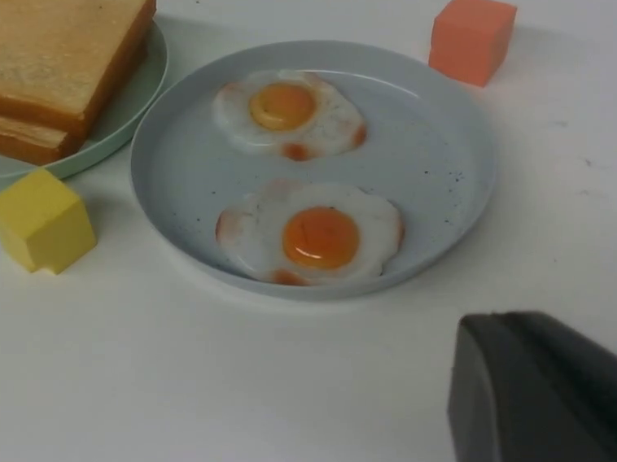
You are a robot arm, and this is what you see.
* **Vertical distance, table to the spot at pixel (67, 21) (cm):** 4.5
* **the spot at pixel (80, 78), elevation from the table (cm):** 3.9
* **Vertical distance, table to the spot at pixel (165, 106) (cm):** 1.6
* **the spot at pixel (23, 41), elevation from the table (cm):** 4.4
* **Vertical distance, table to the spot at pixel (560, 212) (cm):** 0.0
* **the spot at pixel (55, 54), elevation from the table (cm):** 4.2
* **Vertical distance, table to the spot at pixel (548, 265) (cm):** 0.0
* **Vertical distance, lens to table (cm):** 28.5
